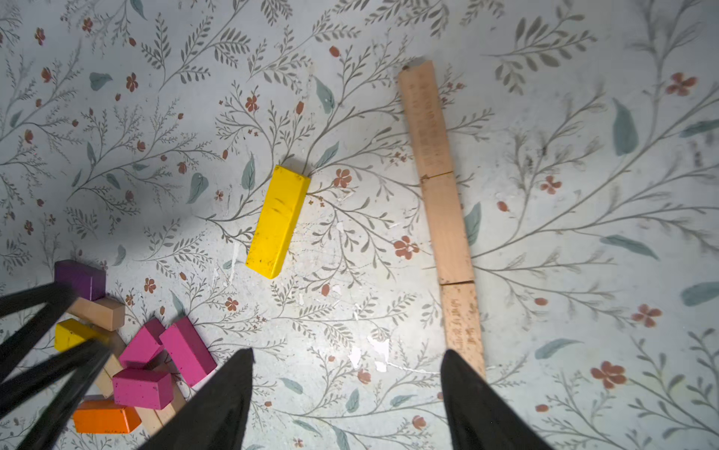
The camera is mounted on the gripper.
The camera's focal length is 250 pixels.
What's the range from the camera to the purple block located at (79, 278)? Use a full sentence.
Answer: The estimated depth of the purple block located at (79, 278) from the camera is 28.6 cm.
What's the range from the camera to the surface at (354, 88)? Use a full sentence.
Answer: The estimated depth of the surface at (354, 88) from the camera is 20.7 cm.
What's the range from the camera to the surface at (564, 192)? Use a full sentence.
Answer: The estimated depth of the surface at (564, 192) from the camera is 17.8 cm.
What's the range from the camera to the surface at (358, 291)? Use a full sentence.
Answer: The estimated depth of the surface at (358, 291) from the camera is 22.2 cm.
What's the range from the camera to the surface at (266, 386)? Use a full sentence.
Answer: The estimated depth of the surface at (266, 386) from the camera is 25.4 cm.
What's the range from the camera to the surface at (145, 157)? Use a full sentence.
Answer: The estimated depth of the surface at (145, 157) from the camera is 26.6 cm.
